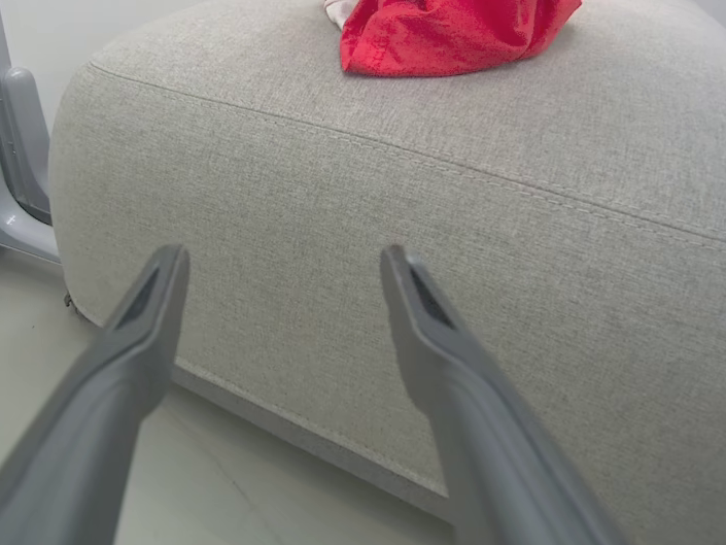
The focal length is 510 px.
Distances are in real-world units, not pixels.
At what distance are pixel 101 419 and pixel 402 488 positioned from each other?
36.7 cm

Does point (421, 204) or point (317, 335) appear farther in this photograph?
point (317, 335)

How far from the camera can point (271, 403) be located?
15.02 inches

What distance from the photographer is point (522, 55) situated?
11.89 inches

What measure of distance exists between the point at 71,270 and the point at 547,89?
0.376 m

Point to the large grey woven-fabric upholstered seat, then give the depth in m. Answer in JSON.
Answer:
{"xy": [516, 280], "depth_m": 0.259}

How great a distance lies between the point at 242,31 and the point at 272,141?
0.113 metres

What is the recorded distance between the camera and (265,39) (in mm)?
322

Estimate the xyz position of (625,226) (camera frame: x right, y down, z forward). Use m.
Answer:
(0.121, -0.022, 0.247)

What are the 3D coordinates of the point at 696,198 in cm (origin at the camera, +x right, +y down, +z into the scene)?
(15.6, -3.5, 25.0)

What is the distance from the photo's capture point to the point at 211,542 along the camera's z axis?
42.2 cm

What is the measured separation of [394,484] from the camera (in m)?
0.399

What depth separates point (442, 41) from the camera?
0.285m

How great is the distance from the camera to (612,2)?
474 mm

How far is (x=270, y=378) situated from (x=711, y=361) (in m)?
0.253

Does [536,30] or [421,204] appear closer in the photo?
[421,204]

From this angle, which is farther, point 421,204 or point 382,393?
point 382,393

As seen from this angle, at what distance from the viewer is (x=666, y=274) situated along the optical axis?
0.801 feet
